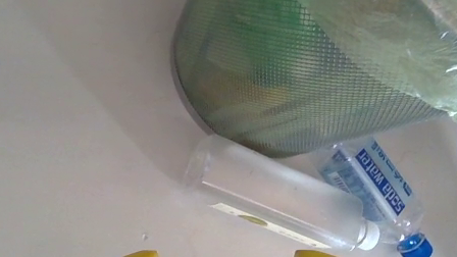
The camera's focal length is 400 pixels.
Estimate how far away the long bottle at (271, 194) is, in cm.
41.2
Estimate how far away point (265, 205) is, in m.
0.373
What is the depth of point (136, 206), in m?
0.366
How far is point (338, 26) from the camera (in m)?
0.192
